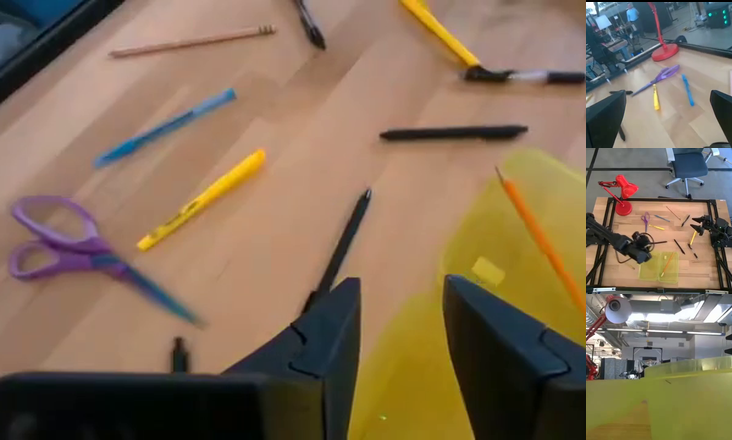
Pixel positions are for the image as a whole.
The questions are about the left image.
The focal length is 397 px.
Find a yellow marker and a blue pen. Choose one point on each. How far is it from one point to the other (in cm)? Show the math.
Yellow marker: pixel (203, 199), depth ≈ 35.4 cm
Blue pen: pixel (166, 127), depth ≈ 39.5 cm
Gap across the image ≈ 9.2 cm
Depth gap = 39.5 - 35.4 = 4.1 cm
Total distance = sqrt(gap across the image^2 + depth gap^2) = sqrt(9.2^2 + 4.1^2) = 10.1 cm
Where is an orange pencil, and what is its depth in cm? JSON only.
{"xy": [554, 264], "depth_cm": 33.4}
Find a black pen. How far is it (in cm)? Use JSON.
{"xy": [348, 238], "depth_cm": 34.4}
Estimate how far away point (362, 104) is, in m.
0.410
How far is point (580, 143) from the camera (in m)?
0.391
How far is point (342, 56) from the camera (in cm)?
43.7
